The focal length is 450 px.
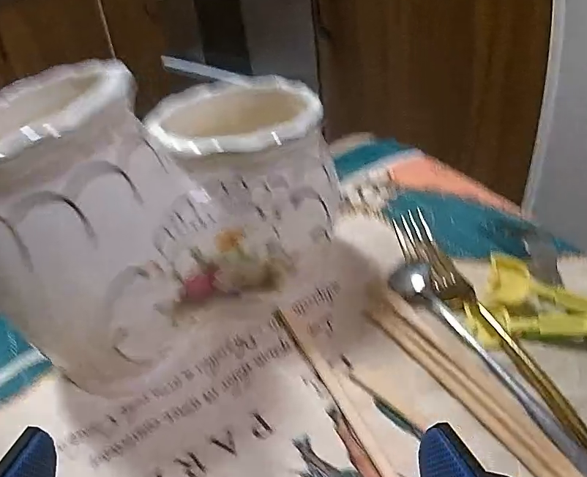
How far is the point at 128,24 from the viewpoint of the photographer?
1.230 metres

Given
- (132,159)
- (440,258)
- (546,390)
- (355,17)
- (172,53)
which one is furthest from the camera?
(172,53)

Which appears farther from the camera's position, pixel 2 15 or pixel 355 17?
pixel 2 15

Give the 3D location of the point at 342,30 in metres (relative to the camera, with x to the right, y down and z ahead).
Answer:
(0.082, -0.323, 0.643)

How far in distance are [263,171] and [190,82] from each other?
40.76 inches

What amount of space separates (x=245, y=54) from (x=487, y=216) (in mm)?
717

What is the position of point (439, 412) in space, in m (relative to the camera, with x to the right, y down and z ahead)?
(0.065, 0.072, 0.178)

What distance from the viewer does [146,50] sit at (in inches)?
47.77

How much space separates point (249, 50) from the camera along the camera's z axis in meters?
0.851

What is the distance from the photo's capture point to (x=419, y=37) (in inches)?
21.36

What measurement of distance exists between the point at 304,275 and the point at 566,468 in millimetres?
152

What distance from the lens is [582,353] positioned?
0.193 meters

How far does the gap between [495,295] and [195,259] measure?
0.489 feet

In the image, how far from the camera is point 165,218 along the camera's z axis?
16.3 centimetres

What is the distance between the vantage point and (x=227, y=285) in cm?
20.1

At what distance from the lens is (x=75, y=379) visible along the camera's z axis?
0.192 m

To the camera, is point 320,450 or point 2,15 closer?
point 320,450
